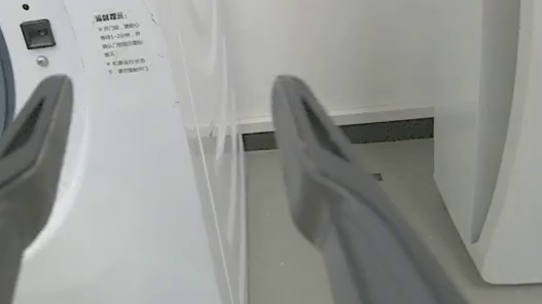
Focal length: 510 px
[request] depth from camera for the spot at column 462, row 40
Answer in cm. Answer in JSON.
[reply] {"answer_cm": 61.3}
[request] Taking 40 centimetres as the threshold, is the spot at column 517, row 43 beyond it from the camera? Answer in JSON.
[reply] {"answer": true}
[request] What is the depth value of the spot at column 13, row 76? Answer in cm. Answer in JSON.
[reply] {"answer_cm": 36.5}
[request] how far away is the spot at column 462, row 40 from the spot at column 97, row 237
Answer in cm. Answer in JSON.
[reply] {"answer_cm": 45.3}
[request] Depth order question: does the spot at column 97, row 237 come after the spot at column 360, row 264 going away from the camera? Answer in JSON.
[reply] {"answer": true}
